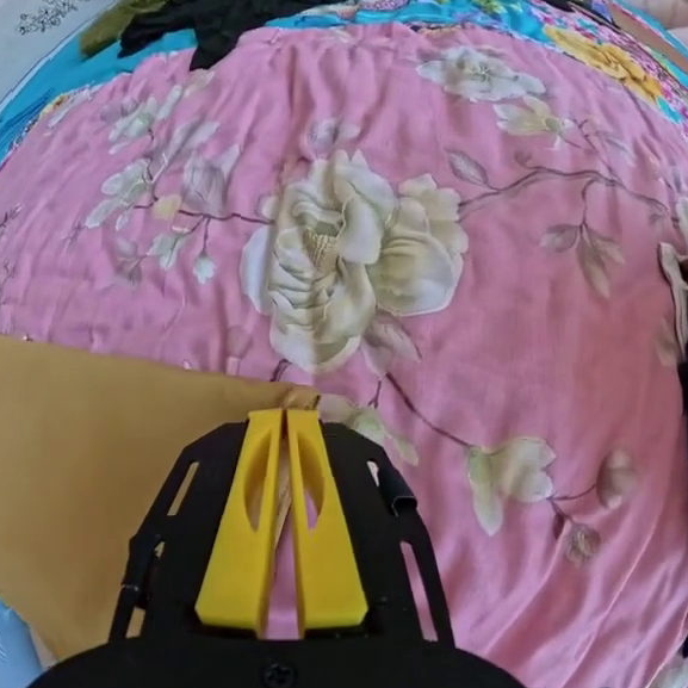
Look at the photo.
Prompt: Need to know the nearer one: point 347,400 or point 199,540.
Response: point 199,540

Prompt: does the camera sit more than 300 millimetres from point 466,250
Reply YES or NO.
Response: NO.

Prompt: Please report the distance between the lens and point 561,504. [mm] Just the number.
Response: 149

